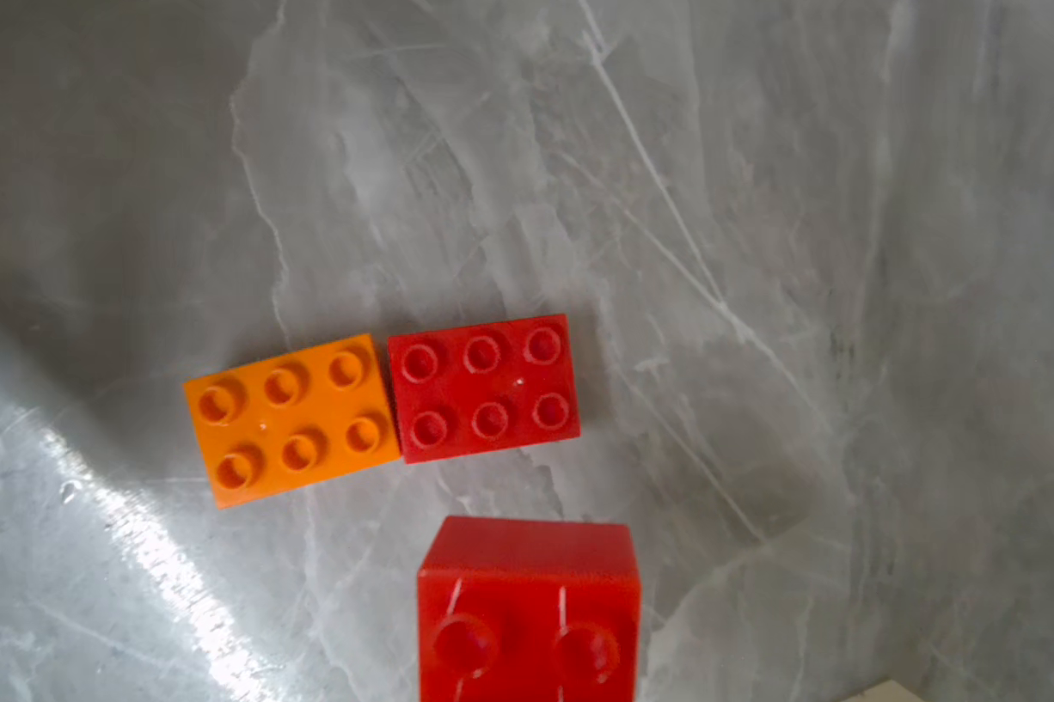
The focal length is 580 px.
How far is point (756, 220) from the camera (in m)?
0.181
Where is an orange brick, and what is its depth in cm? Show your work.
Position in the image: (291, 417)
Endpoints: (200, 446), (387, 394)
Apparent size = √((387 - 200)² + (446 - 394)²) = 194 px
Real size ≈ 4.8 cm
Distance = focal length × real size / apparent size = 580 × 4.8 / 194 = 14.4 cm
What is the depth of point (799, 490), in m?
0.186
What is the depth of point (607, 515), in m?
0.179
